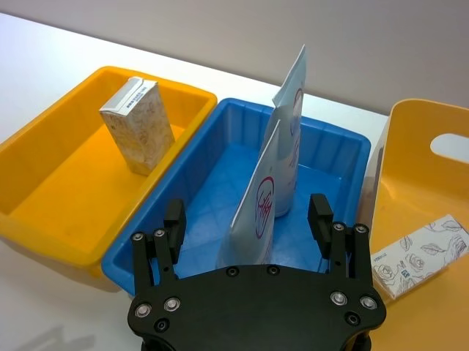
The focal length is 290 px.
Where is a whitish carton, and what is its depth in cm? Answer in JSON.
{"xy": [137, 124], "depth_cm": 28.1}
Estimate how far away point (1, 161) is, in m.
0.296
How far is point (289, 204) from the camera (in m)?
0.306
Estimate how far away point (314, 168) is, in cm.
35.7
